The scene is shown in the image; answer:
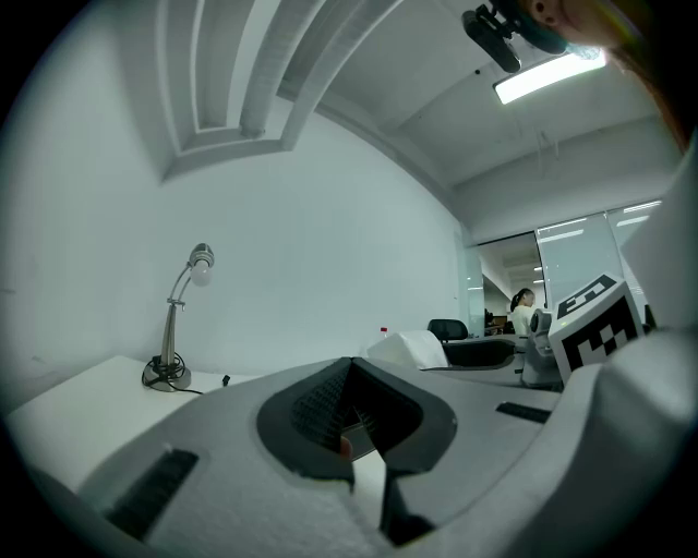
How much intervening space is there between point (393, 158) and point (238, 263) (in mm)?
1838

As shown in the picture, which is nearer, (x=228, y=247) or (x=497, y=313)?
(x=228, y=247)

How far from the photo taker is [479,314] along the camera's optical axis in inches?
72.47

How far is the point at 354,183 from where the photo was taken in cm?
97.8

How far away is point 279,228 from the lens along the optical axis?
0.687 m

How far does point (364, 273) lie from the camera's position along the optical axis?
0.915m

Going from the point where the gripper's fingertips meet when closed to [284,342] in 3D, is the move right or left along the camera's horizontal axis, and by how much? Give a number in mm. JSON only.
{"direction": "left", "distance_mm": 283}

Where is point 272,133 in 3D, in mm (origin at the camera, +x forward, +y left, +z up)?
(701, 443, 823)

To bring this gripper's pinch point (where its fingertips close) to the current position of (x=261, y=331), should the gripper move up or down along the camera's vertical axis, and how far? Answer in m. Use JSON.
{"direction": "down", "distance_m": 0.160}

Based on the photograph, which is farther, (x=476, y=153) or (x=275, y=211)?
(x=476, y=153)

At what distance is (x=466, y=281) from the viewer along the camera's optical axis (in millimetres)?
1759

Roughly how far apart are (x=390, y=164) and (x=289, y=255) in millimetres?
1237

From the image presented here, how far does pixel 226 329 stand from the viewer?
52.0 centimetres

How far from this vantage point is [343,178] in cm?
92.9

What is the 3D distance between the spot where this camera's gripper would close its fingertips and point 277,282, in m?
0.629

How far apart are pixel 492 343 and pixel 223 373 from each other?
30.70 inches

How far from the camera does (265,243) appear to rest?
64.6 cm

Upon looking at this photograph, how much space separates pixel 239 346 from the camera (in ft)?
1.756

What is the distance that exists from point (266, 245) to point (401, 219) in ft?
3.196

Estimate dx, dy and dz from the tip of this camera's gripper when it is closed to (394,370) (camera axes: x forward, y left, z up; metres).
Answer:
(-0.024, -0.017, 0.001)

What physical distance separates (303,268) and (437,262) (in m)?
1.236

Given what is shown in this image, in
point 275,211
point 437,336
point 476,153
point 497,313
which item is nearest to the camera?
point 275,211

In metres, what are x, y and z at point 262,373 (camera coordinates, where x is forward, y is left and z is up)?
(0.561, 0.352, -0.382)

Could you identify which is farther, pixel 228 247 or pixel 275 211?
pixel 275 211

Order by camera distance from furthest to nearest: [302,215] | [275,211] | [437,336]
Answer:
[437,336], [302,215], [275,211]

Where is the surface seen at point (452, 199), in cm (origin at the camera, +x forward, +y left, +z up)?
(232.9, -168.7, 130.3)

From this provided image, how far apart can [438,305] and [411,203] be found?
929mm
